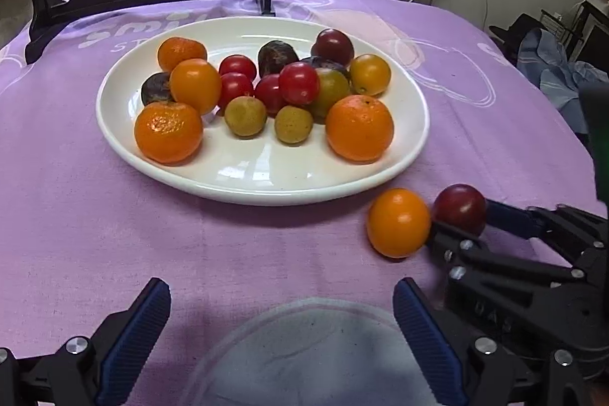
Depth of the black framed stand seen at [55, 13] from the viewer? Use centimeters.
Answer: 30.9 cm
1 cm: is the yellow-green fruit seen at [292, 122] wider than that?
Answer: yes
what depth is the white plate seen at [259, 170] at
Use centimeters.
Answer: 19.2 cm
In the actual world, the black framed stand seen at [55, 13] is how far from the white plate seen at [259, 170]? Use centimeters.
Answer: 43.8 cm
